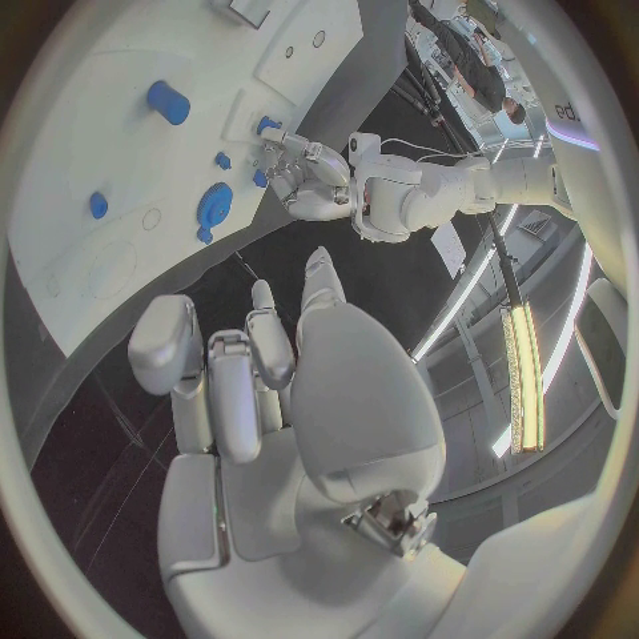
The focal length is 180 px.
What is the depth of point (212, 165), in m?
0.168
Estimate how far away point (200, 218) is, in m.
0.202
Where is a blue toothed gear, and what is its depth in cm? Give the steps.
Pixel: (213, 207)
Opposite edges: (204, 228), (226, 184)
Size in the image = √((226 − 204)² + (228 − 184)²) = 49 px
Physical size ≈ 5.9 cm
Distance = focal length × physical size ÷ size in the image = 180 × 5.9 ÷ 49 = 21.7 cm
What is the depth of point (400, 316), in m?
1.054
